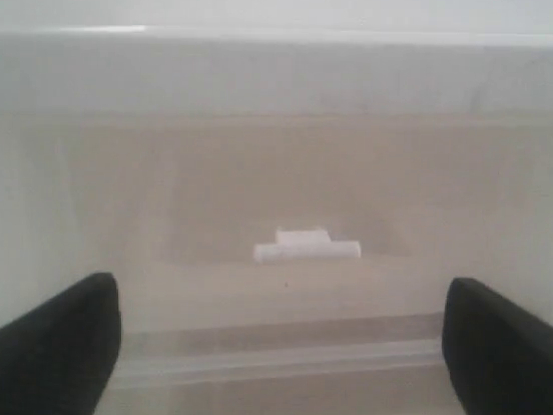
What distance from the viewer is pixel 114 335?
0.120 metres

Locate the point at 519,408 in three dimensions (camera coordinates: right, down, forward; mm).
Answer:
(46, 38, 95)

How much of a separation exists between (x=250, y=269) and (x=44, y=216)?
60mm

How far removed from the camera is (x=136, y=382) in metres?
0.160

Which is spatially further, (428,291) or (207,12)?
(207,12)

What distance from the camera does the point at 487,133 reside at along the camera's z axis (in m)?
0.137

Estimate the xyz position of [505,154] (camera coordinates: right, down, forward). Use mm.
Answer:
(67, -15, 142)

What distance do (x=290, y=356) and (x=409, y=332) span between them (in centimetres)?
4.0

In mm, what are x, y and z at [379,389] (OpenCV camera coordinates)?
(36, 63, 173)

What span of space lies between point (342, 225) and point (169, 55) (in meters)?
0.070

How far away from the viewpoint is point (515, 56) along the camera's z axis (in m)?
0.126

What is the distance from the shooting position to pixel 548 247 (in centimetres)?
15.7

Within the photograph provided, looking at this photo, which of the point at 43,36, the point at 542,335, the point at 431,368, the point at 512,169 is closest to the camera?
the point at 542,335

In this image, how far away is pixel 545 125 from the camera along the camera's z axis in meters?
0.137

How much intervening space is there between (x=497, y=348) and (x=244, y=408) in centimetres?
9.9

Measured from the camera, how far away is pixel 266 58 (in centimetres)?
11.6

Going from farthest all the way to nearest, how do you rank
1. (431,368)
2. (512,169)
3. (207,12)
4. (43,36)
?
(207,12) → (431,368) → (512,169) → (43,36)

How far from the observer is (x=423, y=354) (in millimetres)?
164

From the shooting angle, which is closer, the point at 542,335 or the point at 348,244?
the point at 542,335

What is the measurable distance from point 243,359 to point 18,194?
0.082m

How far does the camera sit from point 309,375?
168 mm

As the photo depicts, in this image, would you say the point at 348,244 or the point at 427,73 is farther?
the point at 348,244

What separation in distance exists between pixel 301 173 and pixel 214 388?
0.080 metres
